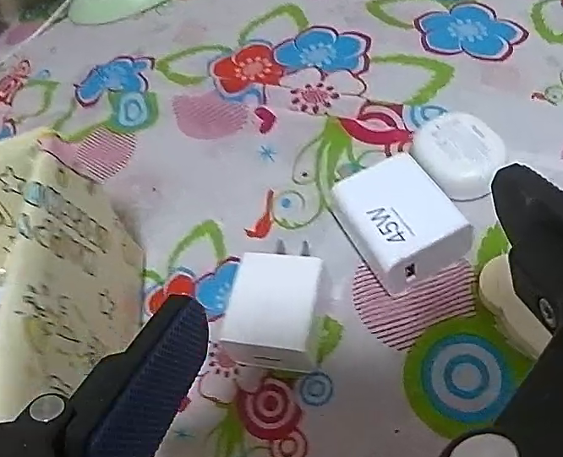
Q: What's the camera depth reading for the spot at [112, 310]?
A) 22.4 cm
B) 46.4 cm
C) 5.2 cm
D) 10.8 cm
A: A) 22.4 cm
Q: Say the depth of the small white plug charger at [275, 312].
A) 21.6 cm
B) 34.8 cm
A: A) 21.6 cm
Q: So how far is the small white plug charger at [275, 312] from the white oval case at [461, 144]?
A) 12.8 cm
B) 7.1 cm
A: A) 12.8 cm
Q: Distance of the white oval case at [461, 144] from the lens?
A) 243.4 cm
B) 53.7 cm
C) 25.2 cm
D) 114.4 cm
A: C) 25.2 cm
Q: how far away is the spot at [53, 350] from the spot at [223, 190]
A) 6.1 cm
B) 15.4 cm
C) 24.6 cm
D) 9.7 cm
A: B) 15.4 cm
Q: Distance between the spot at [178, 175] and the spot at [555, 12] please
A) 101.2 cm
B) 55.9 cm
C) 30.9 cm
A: C) 30.9 cm
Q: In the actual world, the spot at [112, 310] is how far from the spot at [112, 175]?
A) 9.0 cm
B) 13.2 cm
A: B) 13.2 cm
